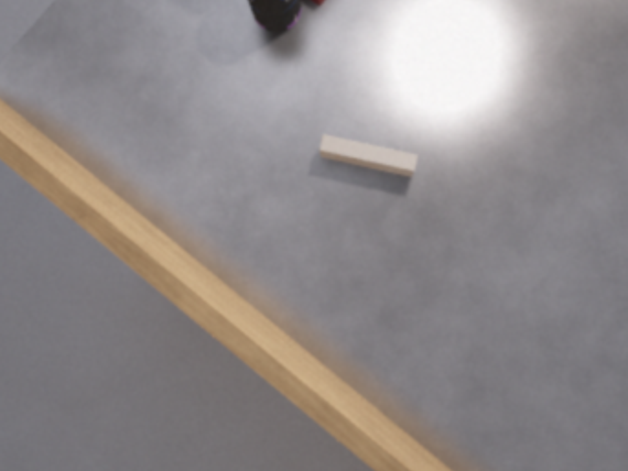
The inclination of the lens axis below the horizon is 83°.
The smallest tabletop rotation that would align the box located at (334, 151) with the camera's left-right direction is 13°.
